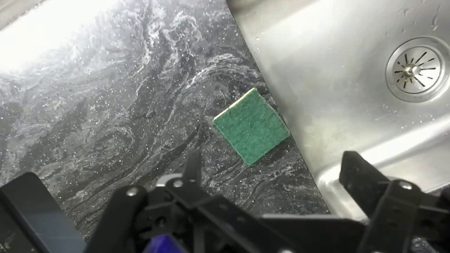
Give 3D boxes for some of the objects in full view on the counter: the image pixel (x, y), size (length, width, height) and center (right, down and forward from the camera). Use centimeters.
green sponge: [251, 125], [8.0, 7.2, 1.6], [3.6, 0.0, 34.4] cm

